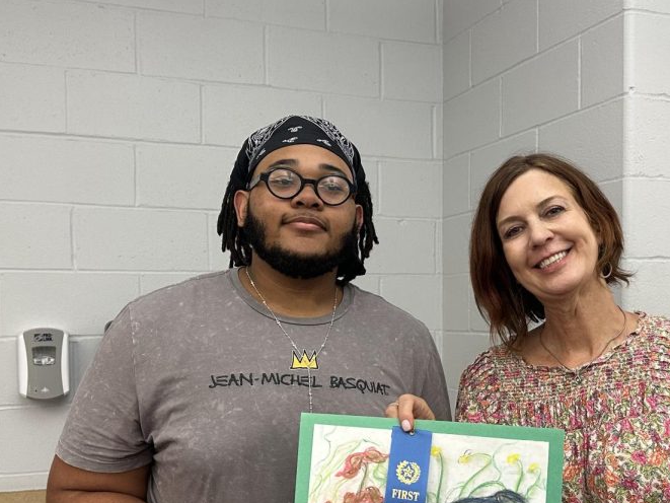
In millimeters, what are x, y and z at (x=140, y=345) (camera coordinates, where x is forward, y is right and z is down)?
(1385, -313, 152)

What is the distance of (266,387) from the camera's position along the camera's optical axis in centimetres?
136

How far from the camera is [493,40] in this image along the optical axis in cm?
271

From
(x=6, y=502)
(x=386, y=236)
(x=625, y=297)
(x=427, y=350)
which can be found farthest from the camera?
(x=386, y=236)

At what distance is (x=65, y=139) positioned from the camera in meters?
2.60

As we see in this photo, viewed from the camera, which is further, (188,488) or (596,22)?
(596,22)

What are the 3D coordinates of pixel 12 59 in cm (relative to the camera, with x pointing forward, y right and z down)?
(258, -93, -55)

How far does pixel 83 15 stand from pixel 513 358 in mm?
1821

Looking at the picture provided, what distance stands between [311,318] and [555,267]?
412 millimetres

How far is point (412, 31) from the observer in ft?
9.84

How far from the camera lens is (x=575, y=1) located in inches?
90.4

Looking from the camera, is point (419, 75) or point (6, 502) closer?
point (6, 502)

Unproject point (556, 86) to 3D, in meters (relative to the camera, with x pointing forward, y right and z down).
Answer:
(2.35, 0.60, -0.44)

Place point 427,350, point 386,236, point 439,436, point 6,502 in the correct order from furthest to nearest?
1. point 386,236
2. point 6,502
3. point 427,350
4. point 439,436

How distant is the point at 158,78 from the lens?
270 cm

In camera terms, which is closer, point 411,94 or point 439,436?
point 439,436

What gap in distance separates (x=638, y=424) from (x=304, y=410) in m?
0.51

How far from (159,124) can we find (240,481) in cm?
160

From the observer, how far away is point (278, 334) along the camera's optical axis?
142 cm

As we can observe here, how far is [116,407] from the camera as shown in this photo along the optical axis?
1.37m

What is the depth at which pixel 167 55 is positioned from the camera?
2.72m

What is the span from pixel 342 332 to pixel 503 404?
0.29m

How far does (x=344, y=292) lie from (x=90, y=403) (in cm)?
48
